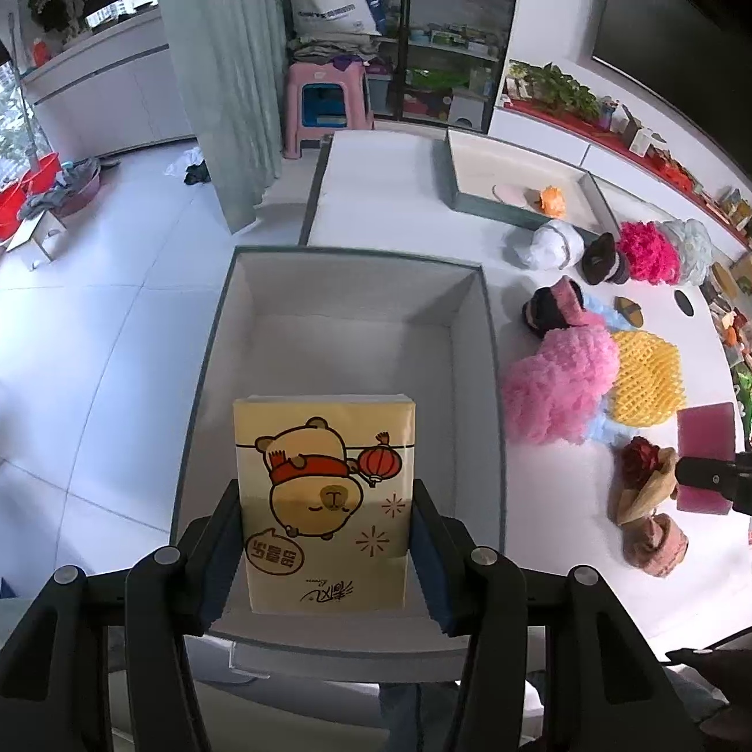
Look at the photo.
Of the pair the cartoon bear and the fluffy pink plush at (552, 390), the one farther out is the fluffy pink plush.
